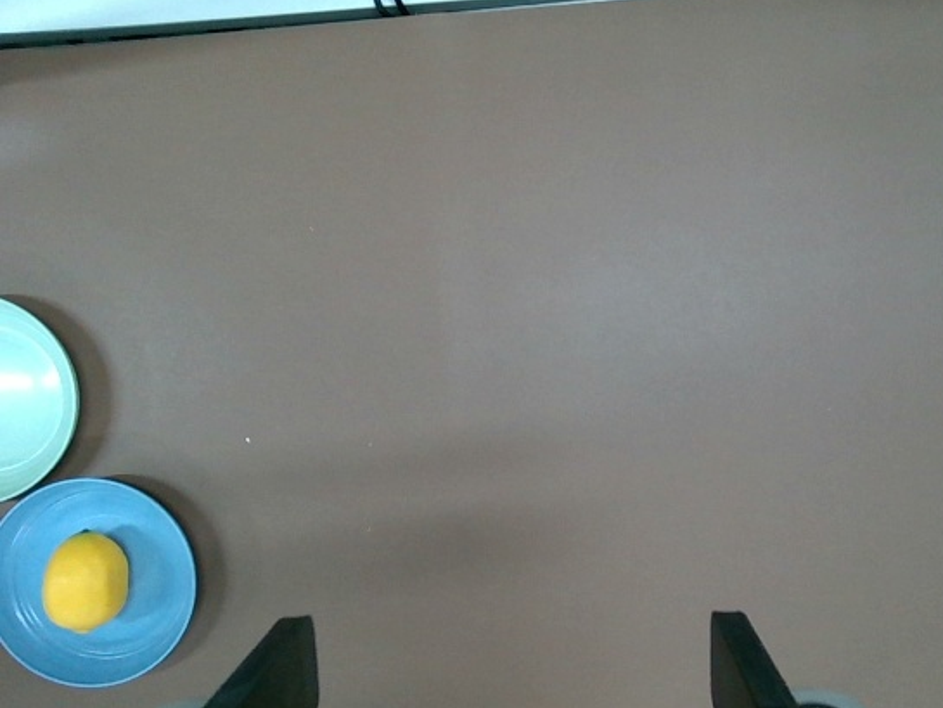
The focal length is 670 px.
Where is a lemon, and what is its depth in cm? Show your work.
Pixel: (87, 570)
Opposite edges: (81, 632), (89, 532)
Apparent size = sqrt((89 - 81)^2 + (632 - 532)^2) = 100 px
Physical size ≈ 8.7 cm
Depth = focal length * physical size / apparent size = 670 * 8.7 / 100 = 58.3 cm
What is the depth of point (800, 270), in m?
0.637
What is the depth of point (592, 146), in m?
0.632
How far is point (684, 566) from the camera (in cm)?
64.7
